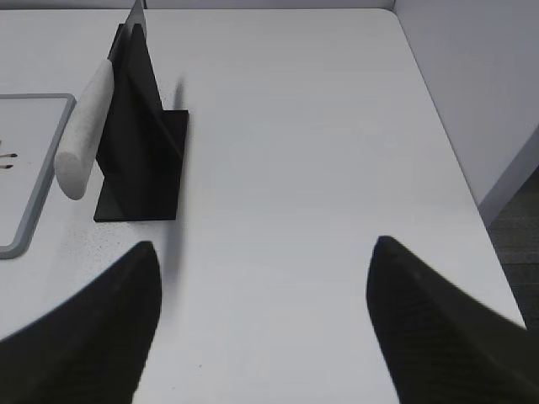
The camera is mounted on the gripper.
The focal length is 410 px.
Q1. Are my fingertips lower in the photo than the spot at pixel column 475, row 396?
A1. No

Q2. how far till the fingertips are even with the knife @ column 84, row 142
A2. 15.9cm

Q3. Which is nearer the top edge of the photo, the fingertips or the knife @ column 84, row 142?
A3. The knife @ column 84, row 142

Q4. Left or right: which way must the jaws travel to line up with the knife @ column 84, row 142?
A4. Left

